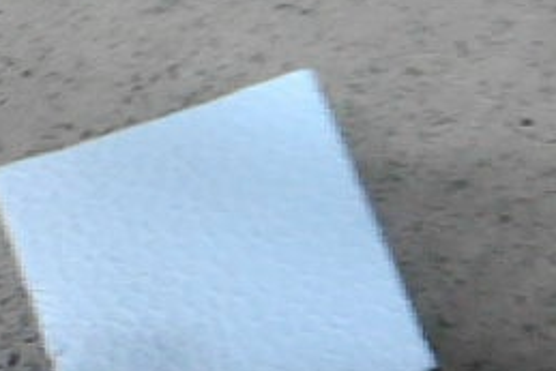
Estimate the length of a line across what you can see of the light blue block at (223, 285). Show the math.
Real size ≈ 6.0 cm
Endpoints: (44, 343), (383, 234)
Apparent size = √((383 − 44)² + (343 − 234)²) = 356 px
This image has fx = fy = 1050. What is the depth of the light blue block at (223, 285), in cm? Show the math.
Distance from the camera = focal length × real size / apparent size = 1050 × 6.0 / 356 = 17.7 cm
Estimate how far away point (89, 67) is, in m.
0.252
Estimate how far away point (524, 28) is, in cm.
27.1
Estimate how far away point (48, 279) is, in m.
0.176
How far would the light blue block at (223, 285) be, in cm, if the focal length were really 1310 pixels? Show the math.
Distance from the camera = focal length × real size / apparent size = 1310 × 6.0 / 356 = 22.1 cm
